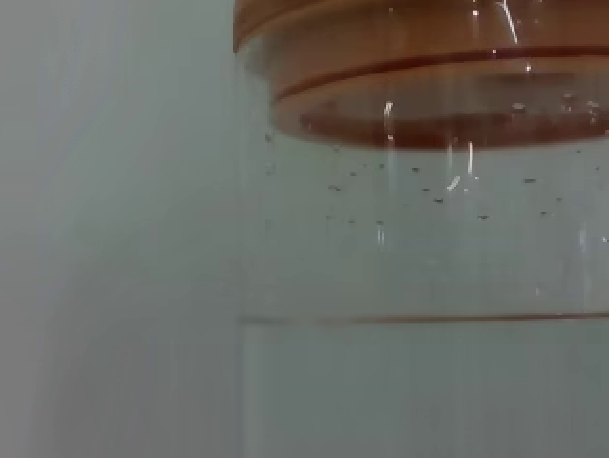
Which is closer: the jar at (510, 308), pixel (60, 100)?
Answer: the jar at (510, 308)
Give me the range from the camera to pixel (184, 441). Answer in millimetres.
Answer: 440 millimetres
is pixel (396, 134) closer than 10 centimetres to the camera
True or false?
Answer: false
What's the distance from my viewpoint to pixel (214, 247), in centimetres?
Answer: 45.0 centimetres
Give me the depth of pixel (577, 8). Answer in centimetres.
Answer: 26.5 centimetres
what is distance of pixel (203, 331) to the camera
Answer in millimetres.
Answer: 446 millimetres
